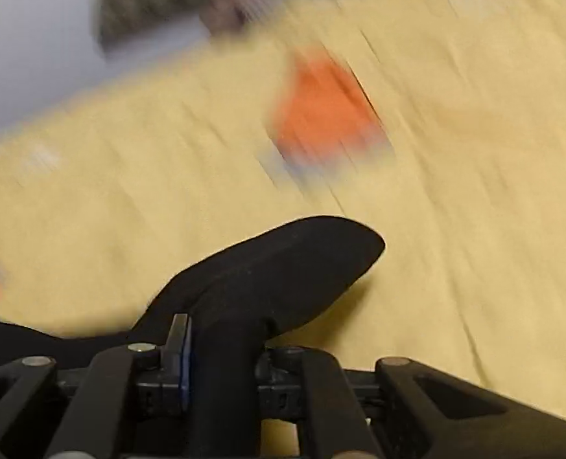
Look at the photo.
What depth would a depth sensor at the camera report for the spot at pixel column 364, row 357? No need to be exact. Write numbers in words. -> nine inches
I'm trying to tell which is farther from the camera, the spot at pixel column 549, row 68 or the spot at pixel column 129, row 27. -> the spot at pixel column 129, row 27
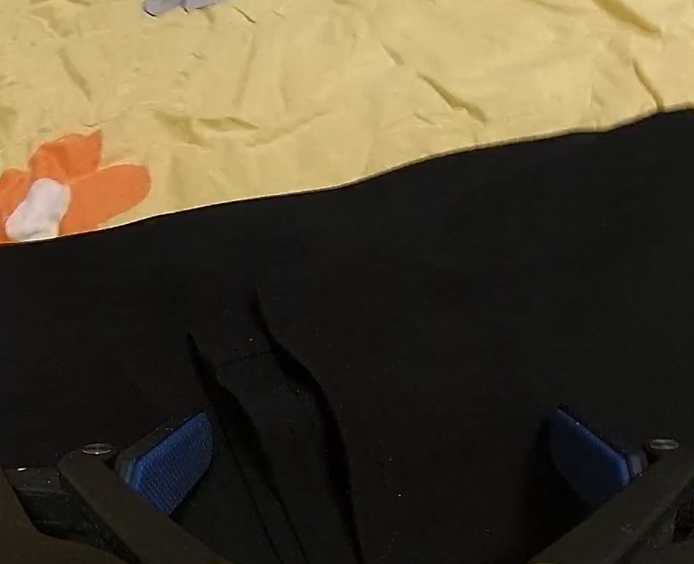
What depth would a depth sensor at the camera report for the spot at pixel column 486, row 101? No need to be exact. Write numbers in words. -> nine inches
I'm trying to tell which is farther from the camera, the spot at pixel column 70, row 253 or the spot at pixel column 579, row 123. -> the spot at pixel column 579, row 123
